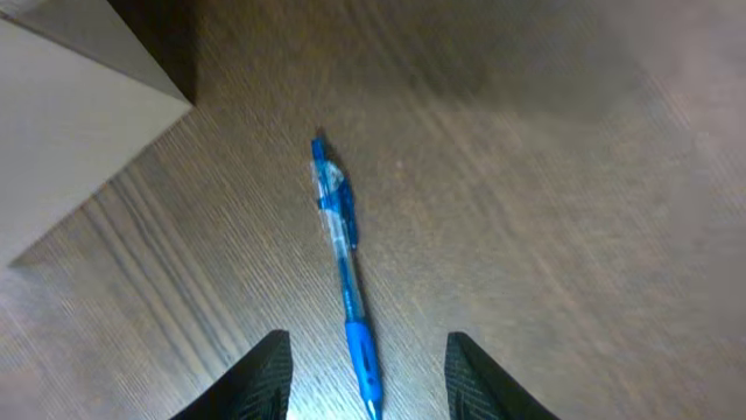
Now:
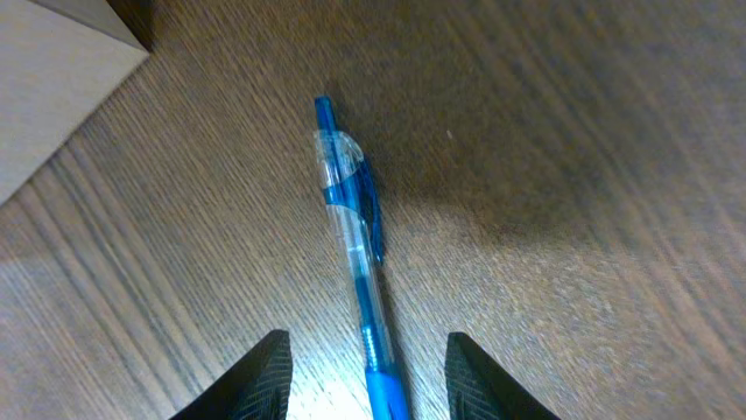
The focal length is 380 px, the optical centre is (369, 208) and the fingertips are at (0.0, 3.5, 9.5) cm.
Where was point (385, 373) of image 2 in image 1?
[358, 322]
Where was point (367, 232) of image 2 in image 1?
[346, 228]
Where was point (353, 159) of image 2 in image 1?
[337, 179]
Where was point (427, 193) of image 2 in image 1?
[385, 201]
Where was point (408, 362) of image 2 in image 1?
[374, 317]
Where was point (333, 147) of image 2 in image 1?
[324, 171]
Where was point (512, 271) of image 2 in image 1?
[441, 253]
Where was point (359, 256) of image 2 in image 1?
[340, 244]
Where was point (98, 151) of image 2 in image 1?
[150, 173]
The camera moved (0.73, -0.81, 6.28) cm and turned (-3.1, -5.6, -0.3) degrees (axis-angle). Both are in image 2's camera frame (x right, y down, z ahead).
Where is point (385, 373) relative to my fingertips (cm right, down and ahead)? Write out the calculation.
In image 1: (358, 322)
Lens distortion: small
With the camera's turn undone = (358, 322) rotated by (3.1, 5.6, 0.3) degrees = (395, 300)
Shift in y = 300 - 373 = -73 px
Pixels from centre = 300 - 208 = 92 px
Depth = (focal length * move down - pixels from centre * move ahead) / shift = (380 * (-0.81) - 92 * 6.28) / (-73) = (-307.8 - 577.76) / (-73) = -885.56 / (-73) = 12.1 cm
Right of the camera = (x - centre x) * depth / focal length = (385 - 369) * 12.1 / 380 = 0.5 cm
Down from the camera = (y - centre y) * depth / focal length = (373 - 208) * 12.1 / 380 = 5.3 cm
Offset = (right, down, depth) - fingertips = (0.5, 5.3, 12.1) - (0.0, 3.5, 9.5) = (0.5, 1.8, 2.6) cm
Between the fingers? no
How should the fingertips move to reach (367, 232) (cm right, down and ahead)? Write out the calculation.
In image 1: (346, 228)
Lens distortion: small
With the camera's turn undone = (346, 228) rotated by (3.1, 5.6, 0.3) degrees = (383, 207)
Shift in y = 207 - 232 = -25 px
Pixels from centre = 207 - 208 = -1 px
Depth = (focal length * move down - pixels from centre * move ahead) / shift = (380 * (-0.81) - (-1) * 6.28) / (-25) = (-307.8 - (-6.28)) / (-25) = -301.52 / (-25) = 12.1 cm
Right of the camera = (x - centre x) * depth / focal length = (367 - 369) * 12.1 / 380 = -0.1 cm
Down from the camera = (y - centre y) * depth / focal length = (232 - 208) * 12.1 / 380 = 0.8 cm
Offset = (right, down, depth) - fingertips = (-0.1, 0.8, 12.1) - (0.0, 3.5, 9.5) = (-0.1, -2.7, 2.6) cm
Between the fingers? no
